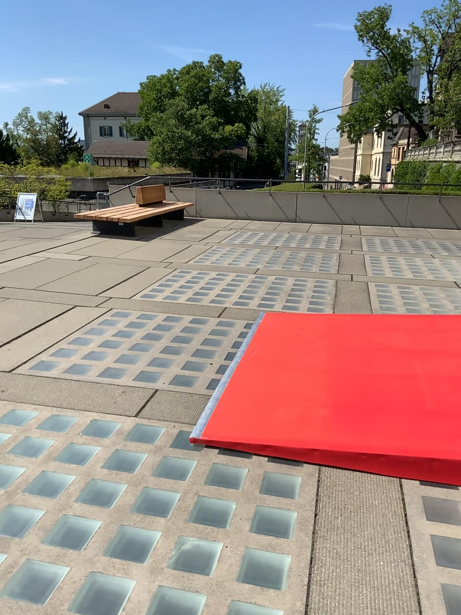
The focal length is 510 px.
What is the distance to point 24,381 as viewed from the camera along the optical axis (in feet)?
11.7

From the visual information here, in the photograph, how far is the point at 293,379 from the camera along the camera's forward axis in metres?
3.52

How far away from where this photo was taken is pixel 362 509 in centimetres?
231

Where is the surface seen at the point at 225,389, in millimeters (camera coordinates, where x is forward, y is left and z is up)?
(3420, 26, -593)

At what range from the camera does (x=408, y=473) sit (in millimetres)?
2514

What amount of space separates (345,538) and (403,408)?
43.3 inches

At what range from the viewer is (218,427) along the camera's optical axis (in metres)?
2.94

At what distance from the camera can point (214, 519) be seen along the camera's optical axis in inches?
88.8

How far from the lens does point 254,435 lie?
2812 millimetres

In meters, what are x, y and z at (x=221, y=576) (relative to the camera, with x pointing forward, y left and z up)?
(1.93, 0.03, -1.04)

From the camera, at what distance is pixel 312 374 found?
3.58 metres

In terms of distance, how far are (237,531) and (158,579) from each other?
1.30 ft

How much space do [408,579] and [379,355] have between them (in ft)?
6.79

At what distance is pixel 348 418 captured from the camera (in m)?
2.94

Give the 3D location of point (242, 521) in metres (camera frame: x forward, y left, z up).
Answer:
(2.23, -0.06, -0.96)
